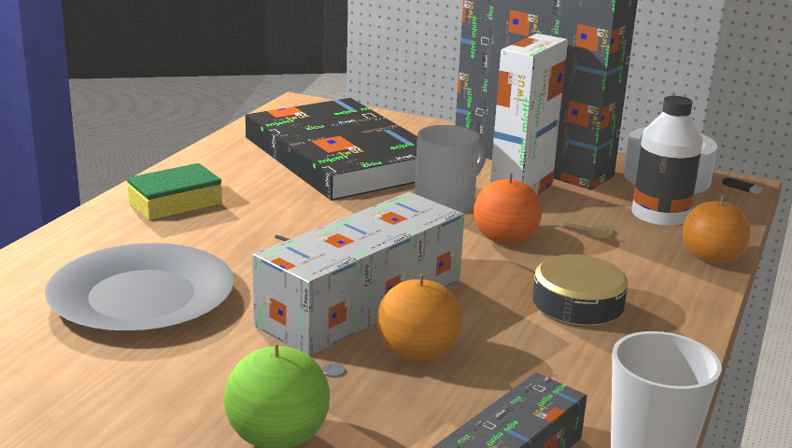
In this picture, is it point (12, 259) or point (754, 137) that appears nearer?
point (12, 259)

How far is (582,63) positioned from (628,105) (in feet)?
1.251

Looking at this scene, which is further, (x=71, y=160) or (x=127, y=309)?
(x=71, y=160)

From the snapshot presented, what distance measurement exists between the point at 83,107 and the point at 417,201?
258.4 cm

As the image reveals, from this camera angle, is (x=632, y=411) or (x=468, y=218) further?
(x=468, y=218)

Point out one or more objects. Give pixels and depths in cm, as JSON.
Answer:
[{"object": "plate", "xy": [139, 287], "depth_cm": 100.1}, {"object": "box", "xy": [352, 270], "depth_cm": 91.6}]

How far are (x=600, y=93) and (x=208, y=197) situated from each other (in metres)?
0.452

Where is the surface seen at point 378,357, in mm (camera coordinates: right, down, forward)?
(-15, 113, 914)

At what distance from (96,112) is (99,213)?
2312mm

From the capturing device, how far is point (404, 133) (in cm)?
132.4

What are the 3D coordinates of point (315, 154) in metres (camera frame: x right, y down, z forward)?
(-0.094, -0.081, 1.247)

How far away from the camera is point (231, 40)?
12.140ft

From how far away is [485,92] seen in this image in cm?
131.2

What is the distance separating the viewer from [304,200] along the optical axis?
47.45 inches

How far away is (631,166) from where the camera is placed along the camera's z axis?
1281 millimetres

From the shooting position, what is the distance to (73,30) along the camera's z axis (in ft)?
11.754

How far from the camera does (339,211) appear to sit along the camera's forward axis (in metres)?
1.181

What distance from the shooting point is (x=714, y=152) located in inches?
49.70
